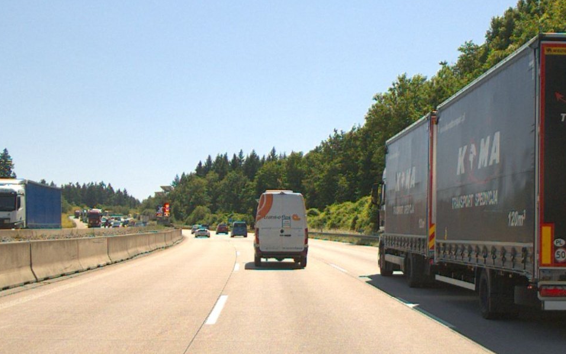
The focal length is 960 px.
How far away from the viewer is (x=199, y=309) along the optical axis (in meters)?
17.7

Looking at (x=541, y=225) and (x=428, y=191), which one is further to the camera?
(x=428, y=191)

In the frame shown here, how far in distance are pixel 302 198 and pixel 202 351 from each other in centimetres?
2170

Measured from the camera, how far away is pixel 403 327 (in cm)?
1492

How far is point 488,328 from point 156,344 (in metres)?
5.47

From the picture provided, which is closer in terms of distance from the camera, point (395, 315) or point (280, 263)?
point (395, 315)

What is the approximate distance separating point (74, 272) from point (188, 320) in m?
14.8

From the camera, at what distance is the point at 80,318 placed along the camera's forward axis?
623 inches

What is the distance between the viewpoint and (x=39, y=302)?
1909 cm

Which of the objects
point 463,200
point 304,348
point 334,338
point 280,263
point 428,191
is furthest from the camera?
point 280,263

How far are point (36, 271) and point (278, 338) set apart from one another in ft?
44.6

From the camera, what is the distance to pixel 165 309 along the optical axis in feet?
57.5

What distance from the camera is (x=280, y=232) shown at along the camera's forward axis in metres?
33.1

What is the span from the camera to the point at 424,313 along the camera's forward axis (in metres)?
17.5

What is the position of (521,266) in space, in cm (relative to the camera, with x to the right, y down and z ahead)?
(350, 125, 1391)

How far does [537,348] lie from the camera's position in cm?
1236

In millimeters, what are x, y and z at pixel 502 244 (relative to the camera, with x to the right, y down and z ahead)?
(3456, 1021, 14973)

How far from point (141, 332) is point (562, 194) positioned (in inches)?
245

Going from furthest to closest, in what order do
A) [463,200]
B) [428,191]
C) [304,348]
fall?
[428,191] → [463,200] → [304,348]

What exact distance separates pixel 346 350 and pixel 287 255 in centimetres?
2102

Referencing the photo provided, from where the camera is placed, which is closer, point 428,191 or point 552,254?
point 552,254

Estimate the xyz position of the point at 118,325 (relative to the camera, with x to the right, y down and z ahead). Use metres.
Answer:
(-2.56, 2.20, 14.75)

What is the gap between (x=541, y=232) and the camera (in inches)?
510
